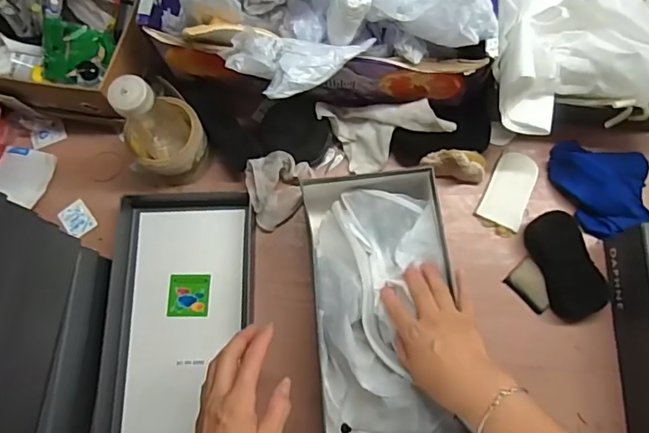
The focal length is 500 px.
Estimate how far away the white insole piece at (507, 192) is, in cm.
65.8
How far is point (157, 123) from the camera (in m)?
0.539
